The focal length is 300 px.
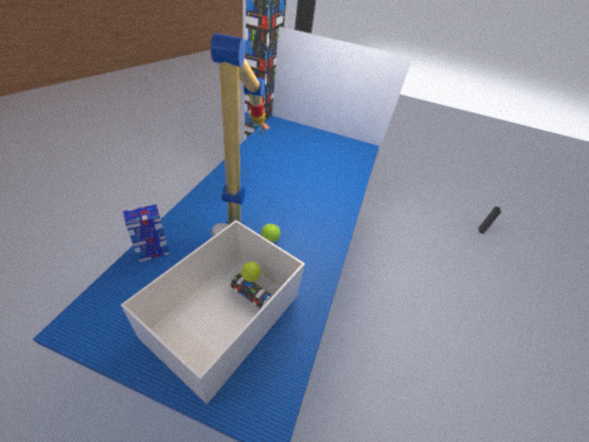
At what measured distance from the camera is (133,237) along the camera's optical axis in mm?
891

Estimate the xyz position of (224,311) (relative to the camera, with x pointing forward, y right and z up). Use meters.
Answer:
(0.878, -0.209, -0.269)

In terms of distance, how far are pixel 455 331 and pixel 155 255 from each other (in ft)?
5.24

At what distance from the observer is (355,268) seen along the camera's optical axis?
1.89 m

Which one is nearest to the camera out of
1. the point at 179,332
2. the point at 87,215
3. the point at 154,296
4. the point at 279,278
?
the point at 154,296

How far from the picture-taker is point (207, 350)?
2.600 ft

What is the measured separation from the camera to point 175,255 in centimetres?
100.5

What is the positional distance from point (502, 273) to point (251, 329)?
6.574ft

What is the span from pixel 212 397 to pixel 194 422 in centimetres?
66.0

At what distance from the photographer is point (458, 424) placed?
1320mm

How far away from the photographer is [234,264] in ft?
3.30

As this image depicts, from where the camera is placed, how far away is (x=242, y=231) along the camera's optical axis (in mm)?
926

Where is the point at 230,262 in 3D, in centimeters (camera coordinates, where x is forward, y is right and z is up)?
(100.8, -21.8, -14.3)

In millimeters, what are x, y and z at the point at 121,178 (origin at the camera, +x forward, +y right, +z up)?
(2235, -1302, 323)

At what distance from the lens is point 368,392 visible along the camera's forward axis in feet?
4.48

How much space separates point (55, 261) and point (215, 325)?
1.38 metres

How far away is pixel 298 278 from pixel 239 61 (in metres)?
0.58

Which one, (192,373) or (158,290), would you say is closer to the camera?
(192,373)

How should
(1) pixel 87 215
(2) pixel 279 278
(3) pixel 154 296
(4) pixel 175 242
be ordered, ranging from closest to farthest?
(3) pixel 154 296, (2) pixel 279 278, (4) pixel 175 242, (1) pixel 87 215

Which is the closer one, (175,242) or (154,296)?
(154,296)

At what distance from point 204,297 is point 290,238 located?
0.38m

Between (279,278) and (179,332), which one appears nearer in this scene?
(179,332)

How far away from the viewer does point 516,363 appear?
156.2cm
